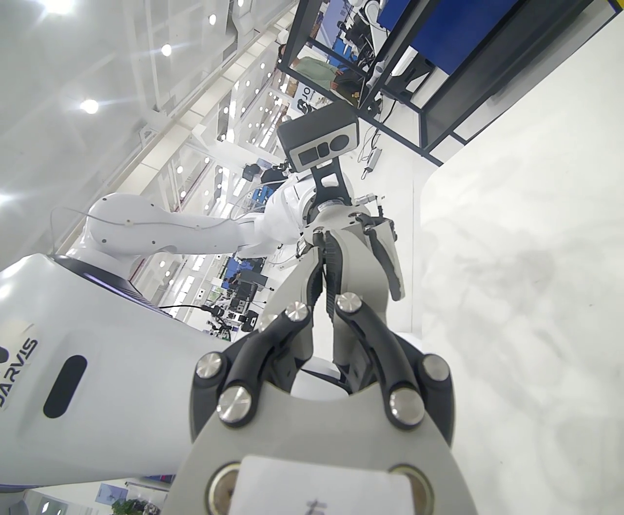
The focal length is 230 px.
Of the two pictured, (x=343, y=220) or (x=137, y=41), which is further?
(x=137, y=41)

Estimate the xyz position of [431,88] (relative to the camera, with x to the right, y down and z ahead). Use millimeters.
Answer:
(862, -1221, 1763)

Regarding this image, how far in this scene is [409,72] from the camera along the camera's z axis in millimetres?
1849

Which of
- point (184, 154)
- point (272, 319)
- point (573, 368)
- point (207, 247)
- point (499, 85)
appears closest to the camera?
point (272, 319)

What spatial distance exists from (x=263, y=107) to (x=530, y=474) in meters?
6.356

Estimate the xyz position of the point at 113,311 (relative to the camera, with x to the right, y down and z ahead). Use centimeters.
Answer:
(-28.7, 9.0, 30.7)

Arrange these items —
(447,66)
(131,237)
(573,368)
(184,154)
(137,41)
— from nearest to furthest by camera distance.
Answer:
(573,368) < (131,237) < (447,66) < (137,41) < (184,154)

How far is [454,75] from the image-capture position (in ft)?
2.997

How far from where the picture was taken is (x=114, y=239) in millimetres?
360

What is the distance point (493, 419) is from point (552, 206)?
0.222 m

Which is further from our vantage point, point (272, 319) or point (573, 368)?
point (573, 368)

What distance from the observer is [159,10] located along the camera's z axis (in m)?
3.208

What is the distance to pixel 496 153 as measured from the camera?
327mm

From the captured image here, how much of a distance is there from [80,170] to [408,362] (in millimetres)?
5181

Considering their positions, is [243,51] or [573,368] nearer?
[573,368]

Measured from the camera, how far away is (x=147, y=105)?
4.034 m

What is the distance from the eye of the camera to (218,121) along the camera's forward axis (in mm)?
5066

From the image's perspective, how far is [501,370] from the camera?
0.223 meters

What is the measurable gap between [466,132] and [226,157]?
479.6 centimetres

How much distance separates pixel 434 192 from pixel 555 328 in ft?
0.926

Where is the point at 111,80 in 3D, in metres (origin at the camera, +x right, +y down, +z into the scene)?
(-3.116, -2.482, 3.160)

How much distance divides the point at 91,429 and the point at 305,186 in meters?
0.408

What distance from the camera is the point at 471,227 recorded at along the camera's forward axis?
32.2cm
